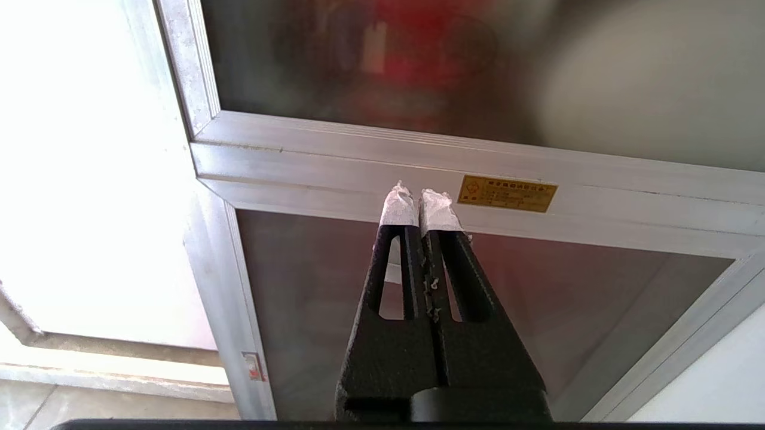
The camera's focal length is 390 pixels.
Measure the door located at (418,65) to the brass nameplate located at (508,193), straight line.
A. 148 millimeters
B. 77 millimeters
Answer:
A.
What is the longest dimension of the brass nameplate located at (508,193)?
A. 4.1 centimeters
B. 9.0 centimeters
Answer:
B.
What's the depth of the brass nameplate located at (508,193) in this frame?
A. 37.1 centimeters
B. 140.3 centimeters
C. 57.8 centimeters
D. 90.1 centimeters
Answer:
A.
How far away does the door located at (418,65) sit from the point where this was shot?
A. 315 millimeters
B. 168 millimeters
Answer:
A.
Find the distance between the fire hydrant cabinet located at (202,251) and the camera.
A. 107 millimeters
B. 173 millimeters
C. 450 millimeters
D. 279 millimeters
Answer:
C.
